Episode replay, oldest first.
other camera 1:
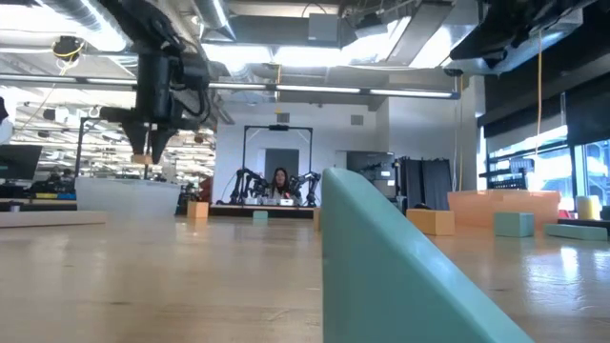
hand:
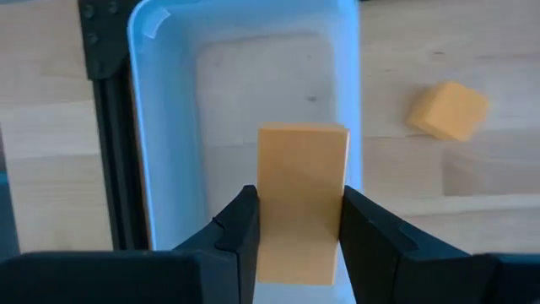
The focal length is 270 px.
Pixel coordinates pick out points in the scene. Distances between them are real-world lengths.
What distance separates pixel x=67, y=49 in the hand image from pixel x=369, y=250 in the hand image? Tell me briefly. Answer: Just about 292 millimetres.
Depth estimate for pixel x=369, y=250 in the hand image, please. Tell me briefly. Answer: It's 73 millimetres away.
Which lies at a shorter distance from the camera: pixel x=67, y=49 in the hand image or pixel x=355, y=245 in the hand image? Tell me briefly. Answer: The nearer one is pixel x=355, y=245 in the hand image.
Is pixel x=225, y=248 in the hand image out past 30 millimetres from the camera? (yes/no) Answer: Yes
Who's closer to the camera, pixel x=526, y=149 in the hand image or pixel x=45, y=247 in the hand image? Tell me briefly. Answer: Closer: pixel x=526, y=149 in the hand image
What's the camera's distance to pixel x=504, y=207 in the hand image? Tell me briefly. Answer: Somewhere near 195 millimetres.
